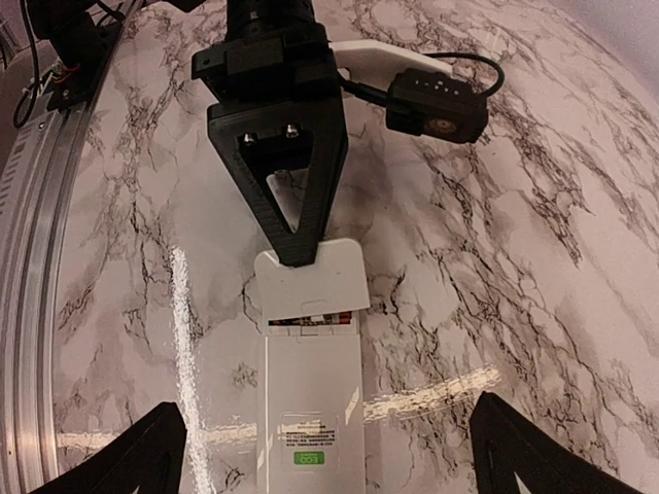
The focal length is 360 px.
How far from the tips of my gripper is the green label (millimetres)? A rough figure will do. 81 mm
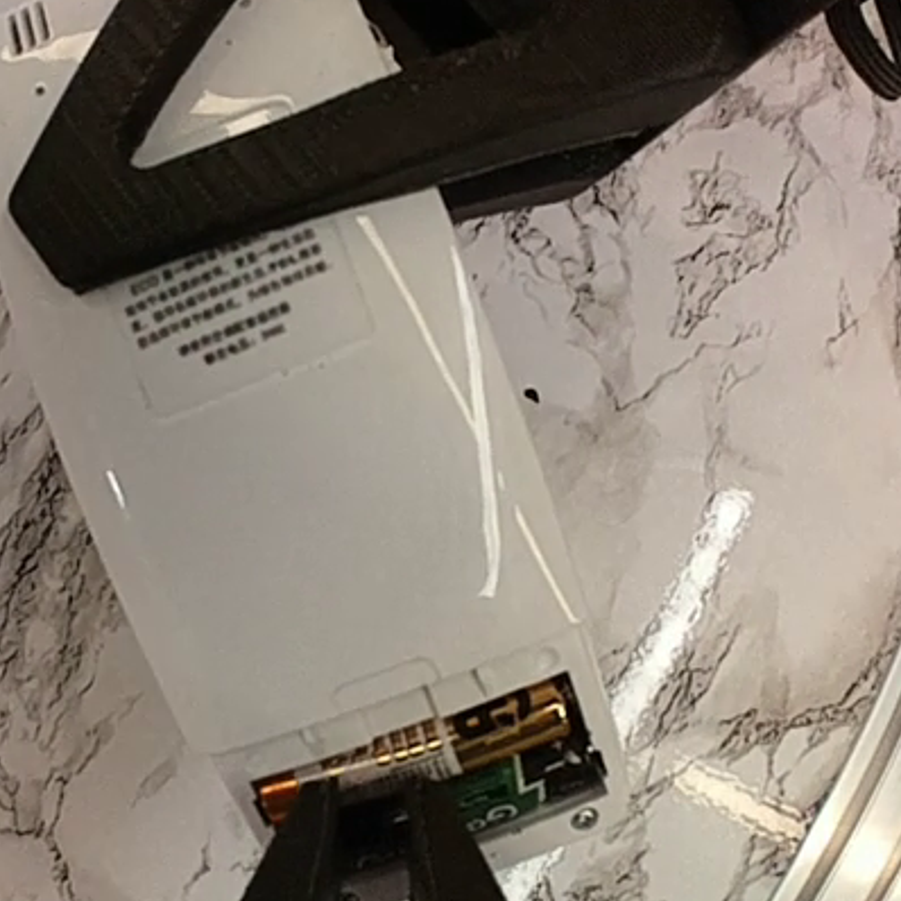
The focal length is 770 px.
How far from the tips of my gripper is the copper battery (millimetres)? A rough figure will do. 13 mm
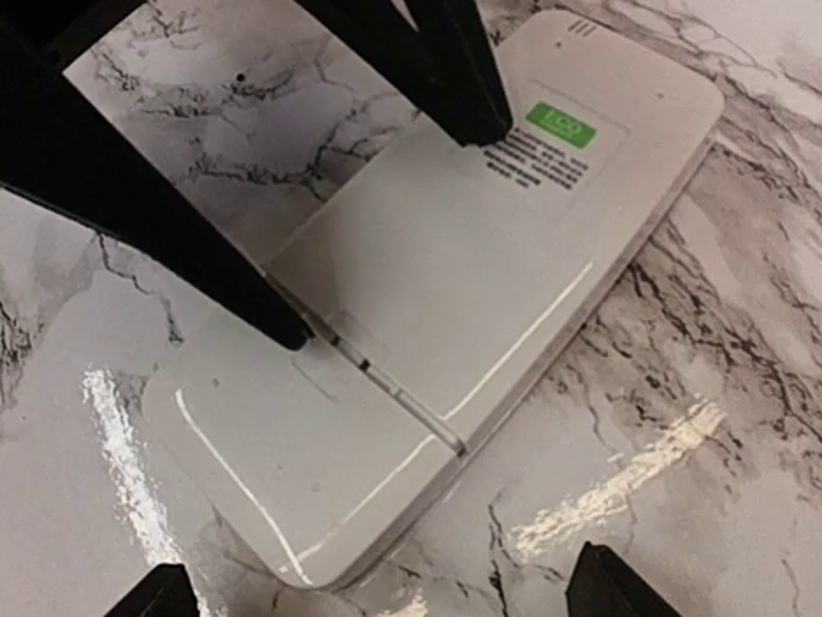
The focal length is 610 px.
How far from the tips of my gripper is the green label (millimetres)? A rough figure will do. 100 mm
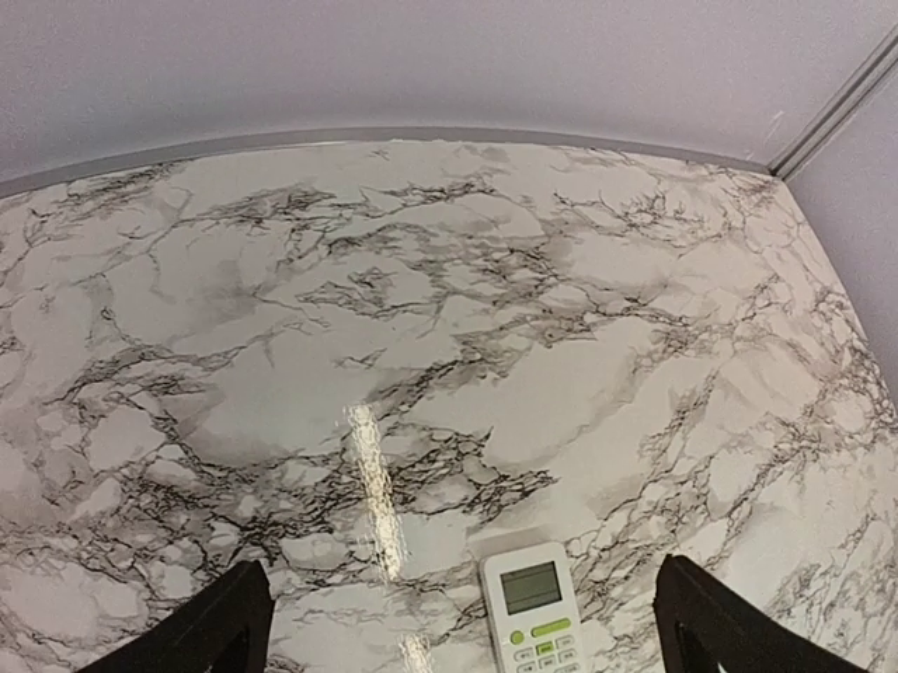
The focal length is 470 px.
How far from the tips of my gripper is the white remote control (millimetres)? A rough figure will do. 200 mm
